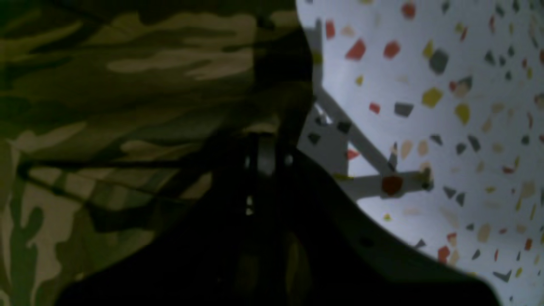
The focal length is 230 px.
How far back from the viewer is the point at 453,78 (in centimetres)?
14.4

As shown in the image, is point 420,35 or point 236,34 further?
point 420,35

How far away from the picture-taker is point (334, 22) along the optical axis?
0.12 metres

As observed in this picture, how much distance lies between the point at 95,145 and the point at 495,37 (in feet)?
0.78

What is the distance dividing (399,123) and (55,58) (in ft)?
0.55

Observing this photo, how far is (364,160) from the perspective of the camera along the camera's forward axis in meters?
0.13

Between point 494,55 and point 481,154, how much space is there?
0.07 metres

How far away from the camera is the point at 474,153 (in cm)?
15.2

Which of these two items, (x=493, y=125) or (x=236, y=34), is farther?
(x=493, y=125)

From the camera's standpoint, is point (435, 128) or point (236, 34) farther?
point (435, 128)

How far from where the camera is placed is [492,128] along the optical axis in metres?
0.15

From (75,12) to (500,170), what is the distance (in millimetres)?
252

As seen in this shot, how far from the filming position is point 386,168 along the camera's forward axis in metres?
0.14

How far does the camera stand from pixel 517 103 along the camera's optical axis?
15.9 cm

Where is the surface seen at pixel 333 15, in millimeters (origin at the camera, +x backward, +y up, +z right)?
(-121, 72, 32)

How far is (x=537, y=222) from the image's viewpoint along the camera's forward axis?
16.7 cm

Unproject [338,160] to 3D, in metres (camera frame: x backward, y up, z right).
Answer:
(-0.131, -0.004, 0.037)

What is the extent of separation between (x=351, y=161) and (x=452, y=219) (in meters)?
0.09

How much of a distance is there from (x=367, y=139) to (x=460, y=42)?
89 mm

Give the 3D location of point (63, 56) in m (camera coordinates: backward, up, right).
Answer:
(-0.091, 0.039, -0.083)

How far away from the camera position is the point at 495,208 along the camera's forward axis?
0.16 m
